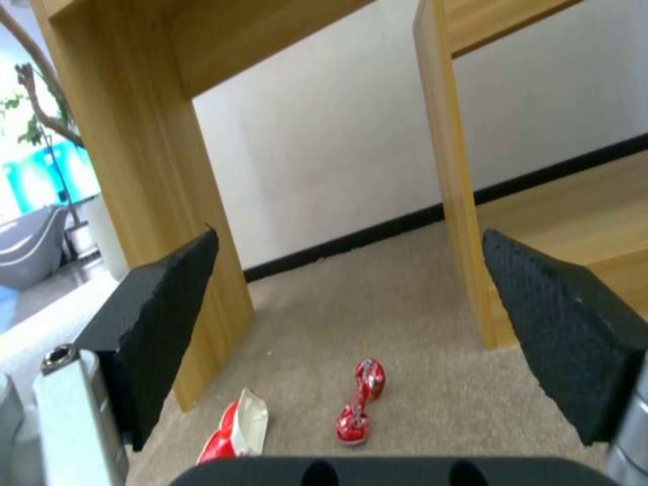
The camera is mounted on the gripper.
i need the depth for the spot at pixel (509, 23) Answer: 45.3 centimetres
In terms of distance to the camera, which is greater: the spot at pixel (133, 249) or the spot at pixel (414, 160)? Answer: the spot at pixel (414, 160)
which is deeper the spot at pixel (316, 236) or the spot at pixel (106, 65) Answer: the spot at pixel (316, 236)
